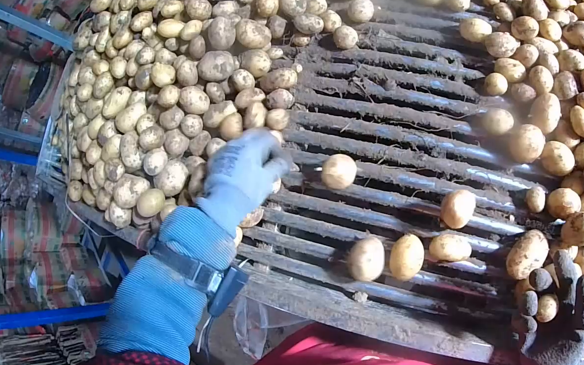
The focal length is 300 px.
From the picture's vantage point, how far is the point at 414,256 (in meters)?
0.330

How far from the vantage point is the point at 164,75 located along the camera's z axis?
437 millimetres

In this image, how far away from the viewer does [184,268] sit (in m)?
0.305

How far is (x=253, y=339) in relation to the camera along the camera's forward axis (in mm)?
823

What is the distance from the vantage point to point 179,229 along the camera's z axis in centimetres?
31.8

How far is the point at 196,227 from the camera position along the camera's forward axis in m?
0.322

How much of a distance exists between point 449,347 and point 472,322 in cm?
5.7

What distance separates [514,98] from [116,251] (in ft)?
7.572

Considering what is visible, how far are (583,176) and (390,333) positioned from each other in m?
0.333

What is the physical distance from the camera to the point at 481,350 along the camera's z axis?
0.859 feet

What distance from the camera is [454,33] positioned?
39.8 cm

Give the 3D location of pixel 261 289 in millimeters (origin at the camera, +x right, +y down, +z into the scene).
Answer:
(-43, 134, 372)

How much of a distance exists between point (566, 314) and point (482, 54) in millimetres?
406

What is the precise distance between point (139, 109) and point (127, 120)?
2.7 cm

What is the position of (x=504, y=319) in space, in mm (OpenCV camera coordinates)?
(265, 173, 286)

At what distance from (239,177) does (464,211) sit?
267 mm

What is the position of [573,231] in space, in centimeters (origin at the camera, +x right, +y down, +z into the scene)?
(32.8, 4.8, 24.0)

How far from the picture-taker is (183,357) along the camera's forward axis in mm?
287
